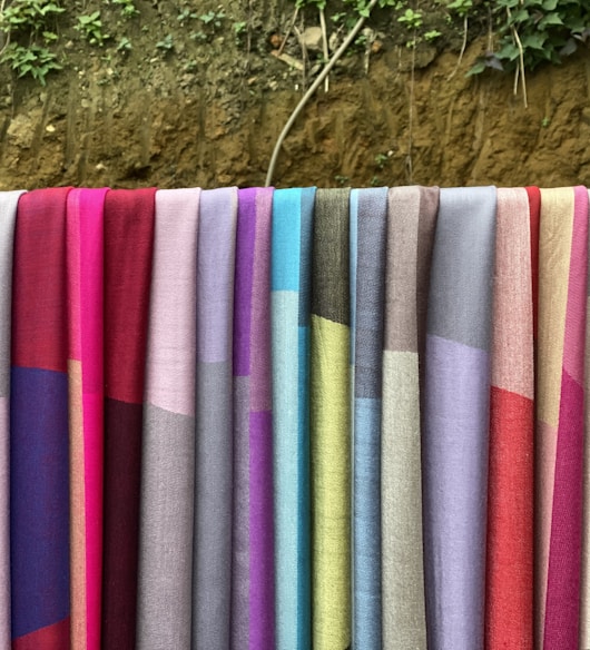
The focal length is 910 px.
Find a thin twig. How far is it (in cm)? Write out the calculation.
Position in the image: (411, 115)
Edges: (409, 181), (414, 29)
Span in pixels = √((414 − 409)² + (181 − 29)²) = 152 px
True span ≈ 27.0 cm
Distance from the camera = focal length × true span ÷ span in pixels = 910 × 27.0 ÷ 152 = 161.6 cm
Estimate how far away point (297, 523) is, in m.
0.992
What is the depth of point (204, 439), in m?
1.004
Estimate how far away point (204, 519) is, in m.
1.005
